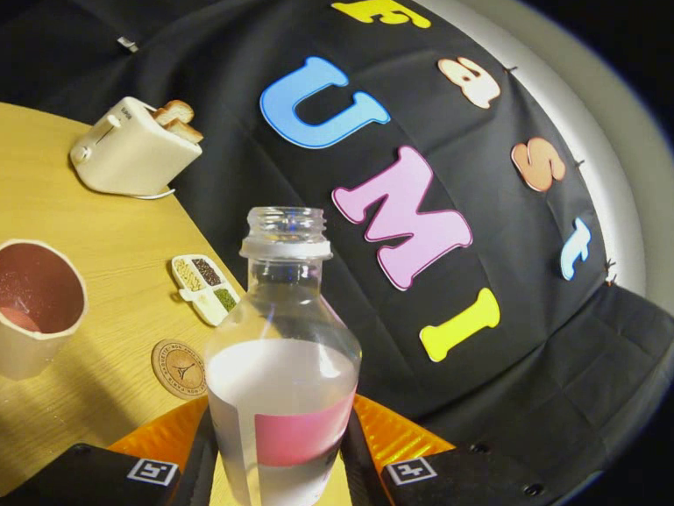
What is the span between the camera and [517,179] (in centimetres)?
76.9

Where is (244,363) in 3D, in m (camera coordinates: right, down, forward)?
(-0.029, 0.041, 0.083)

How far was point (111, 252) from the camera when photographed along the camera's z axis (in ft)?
1.081

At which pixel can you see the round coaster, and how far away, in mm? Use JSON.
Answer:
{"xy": [180, 369], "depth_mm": 275}

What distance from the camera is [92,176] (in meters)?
0.313

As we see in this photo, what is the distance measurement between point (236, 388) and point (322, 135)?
0.750m

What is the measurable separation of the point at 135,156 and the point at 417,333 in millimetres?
828

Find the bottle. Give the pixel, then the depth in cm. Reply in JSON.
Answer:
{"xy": [282, 372], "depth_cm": 8.3}

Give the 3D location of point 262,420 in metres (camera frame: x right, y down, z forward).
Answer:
(-0.023, 0.065, 0.079)

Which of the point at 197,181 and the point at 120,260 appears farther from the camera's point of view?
the point at 197,181

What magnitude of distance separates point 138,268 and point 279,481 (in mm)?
399

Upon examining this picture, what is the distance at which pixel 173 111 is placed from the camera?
40.9 cm

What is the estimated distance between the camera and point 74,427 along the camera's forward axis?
11.4cm

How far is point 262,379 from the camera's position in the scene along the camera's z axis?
0.081 meters

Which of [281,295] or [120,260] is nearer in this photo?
[281,295]

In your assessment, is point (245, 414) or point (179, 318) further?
point (179, 318)

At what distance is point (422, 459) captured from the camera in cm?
6.6

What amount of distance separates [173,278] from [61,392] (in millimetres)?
299

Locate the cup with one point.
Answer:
(19, 310)

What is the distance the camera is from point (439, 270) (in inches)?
30.31
